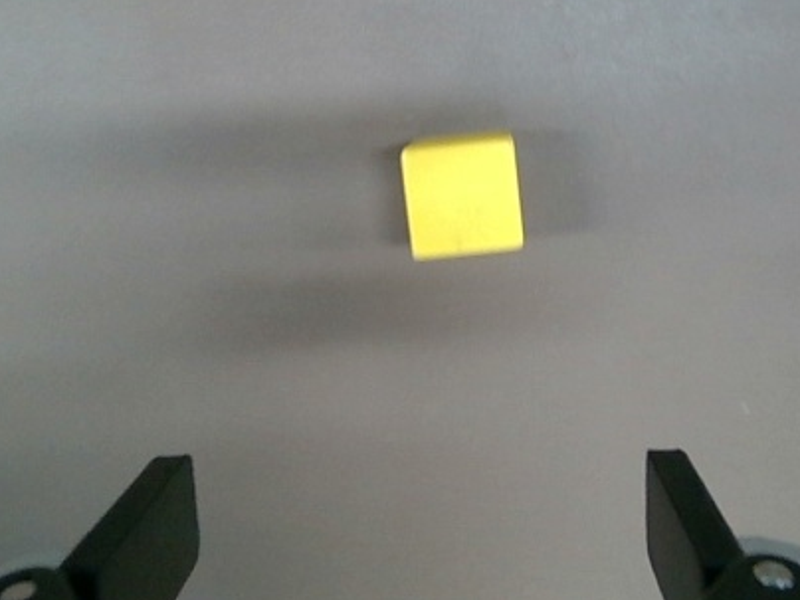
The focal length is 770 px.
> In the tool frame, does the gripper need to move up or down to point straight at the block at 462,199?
Up.
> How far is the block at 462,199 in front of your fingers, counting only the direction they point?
17.9 centimeters.
